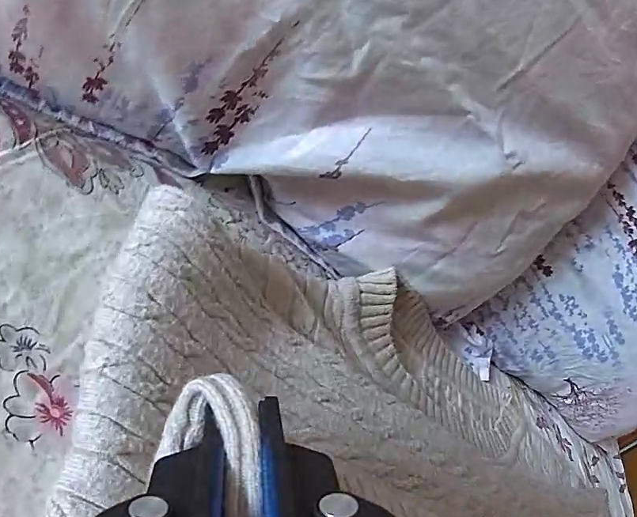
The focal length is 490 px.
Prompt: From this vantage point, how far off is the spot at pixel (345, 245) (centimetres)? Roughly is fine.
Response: 27

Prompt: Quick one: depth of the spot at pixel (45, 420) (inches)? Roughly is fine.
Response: 5

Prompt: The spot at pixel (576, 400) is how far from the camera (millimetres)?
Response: 437

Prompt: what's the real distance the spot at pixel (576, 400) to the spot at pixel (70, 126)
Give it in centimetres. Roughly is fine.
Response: 49

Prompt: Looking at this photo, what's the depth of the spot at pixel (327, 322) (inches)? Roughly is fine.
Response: 10

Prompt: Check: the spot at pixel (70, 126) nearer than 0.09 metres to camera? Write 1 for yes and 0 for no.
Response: 0

